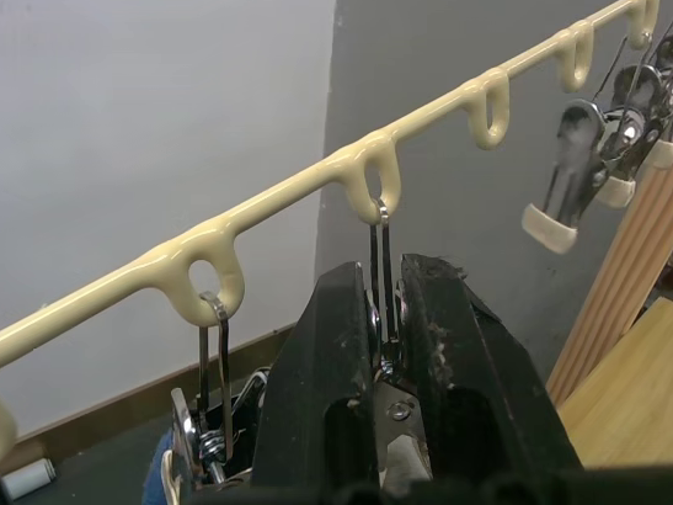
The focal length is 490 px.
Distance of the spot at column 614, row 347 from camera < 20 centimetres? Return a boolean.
False
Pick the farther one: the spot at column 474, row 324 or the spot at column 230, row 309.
The spot at column 230, row 309
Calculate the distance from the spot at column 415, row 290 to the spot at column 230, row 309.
Approximately 4.0 centimetres
